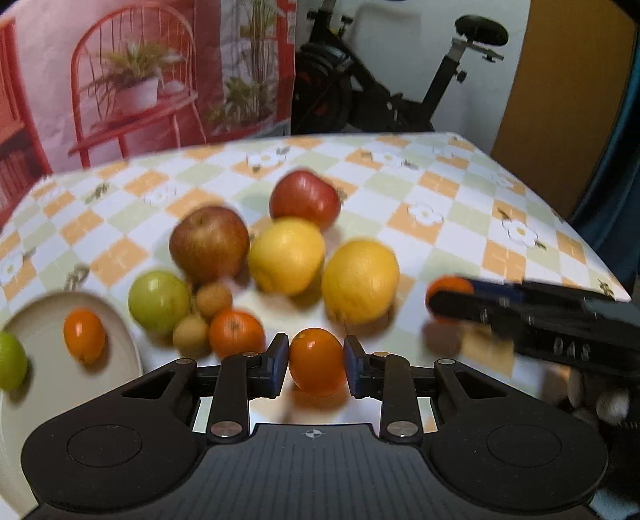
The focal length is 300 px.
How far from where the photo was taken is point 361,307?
19.6 cm

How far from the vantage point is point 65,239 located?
0.27 metres

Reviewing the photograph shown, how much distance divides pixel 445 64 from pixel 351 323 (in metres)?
1.11

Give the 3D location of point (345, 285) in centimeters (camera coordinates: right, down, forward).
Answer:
(2.0, 1.0, 19.5)

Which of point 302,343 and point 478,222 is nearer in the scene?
point 302,343

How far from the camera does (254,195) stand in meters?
0.34

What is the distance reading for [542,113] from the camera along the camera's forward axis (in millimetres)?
544

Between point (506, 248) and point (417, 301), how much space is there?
15.4 centimetres

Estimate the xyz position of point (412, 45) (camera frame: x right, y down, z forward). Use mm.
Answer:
(457, -1047, 1049)

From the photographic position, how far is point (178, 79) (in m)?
0.72

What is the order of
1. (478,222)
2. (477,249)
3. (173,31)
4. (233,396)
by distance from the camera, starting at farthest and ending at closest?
(173,31)
(478,222)
(477,249)
(233,396)

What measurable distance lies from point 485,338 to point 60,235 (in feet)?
1.58

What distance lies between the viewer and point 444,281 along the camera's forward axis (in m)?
0.19

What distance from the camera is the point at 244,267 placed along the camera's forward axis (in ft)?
0.84

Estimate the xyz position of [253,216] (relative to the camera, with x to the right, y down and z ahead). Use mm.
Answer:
(-63, -56, 308)

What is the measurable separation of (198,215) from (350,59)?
3.975ft

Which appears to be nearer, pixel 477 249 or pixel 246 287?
pixel 246 287

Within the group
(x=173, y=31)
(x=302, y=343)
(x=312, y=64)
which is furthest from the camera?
(x=312, y=64)

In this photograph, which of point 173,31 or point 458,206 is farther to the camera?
point 173,31

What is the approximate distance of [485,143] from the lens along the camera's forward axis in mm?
1162

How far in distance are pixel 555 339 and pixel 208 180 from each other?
384mm

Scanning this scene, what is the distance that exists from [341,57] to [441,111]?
0.54m

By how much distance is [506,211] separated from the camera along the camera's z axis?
351 mm
